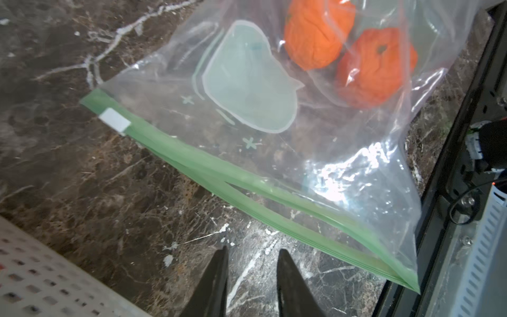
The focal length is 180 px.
Toward the bright orange at x=314, y=41, does the white perforated basket at x=45, y=286 need to move up or down in the image?
Answer: up
To withdraw sideways from the bright orange at x=314, y=41, should the gripper move to the left or to the right?
Answer: left
left or right: which way does the bright orange at x=314, y=41 go to reach the white perforated basket at x=45, y=286?
Answer: left
Okay, so there's the bright orange at x=314, y=41. Is the white perforated basket at x=45, y=286 farther from the camera than that, or closer?
Answer: closer
